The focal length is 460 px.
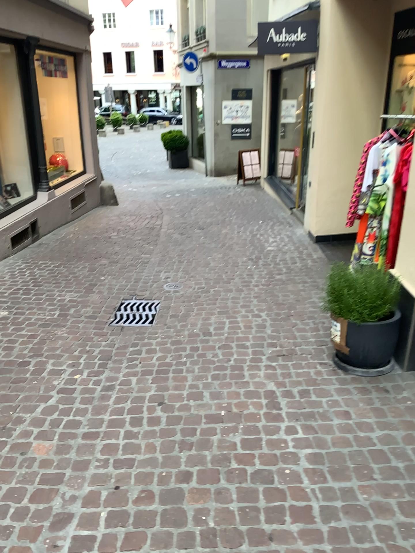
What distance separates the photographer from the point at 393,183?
3.27 meters

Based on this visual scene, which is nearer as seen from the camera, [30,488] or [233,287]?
[30,488]

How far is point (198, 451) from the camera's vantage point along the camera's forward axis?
2.30m

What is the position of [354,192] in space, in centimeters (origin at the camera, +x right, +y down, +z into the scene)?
(112, -59, 348)

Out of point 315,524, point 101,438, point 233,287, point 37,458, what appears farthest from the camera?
point 233,287

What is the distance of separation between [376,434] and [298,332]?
1.30 meters

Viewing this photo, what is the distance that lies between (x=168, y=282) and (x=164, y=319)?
3.03 ft

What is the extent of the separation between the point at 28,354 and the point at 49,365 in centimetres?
25

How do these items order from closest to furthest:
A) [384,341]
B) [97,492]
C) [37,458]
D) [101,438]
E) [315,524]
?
1. [315,524]
2. [97,492]
3. [37,458]
4. [101,438]
5. [384,341]

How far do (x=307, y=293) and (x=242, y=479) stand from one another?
8.34ft

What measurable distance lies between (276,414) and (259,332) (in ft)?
3.71

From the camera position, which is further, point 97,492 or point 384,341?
point 384,341

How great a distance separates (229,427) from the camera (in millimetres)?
2477

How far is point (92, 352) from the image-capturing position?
11.1 feet

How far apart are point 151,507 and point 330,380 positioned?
142 cm

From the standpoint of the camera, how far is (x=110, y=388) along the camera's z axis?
289cm

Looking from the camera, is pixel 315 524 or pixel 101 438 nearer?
pixel 315 524

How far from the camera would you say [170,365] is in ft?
10.5

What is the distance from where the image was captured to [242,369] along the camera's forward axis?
10.2 feet

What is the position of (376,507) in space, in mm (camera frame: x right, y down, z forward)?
(713, 999, 1933)

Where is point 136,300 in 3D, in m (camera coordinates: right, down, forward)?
(-0.68, 0.29, 4.40)

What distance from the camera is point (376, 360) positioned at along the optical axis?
2.90 m

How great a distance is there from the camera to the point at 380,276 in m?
3.01
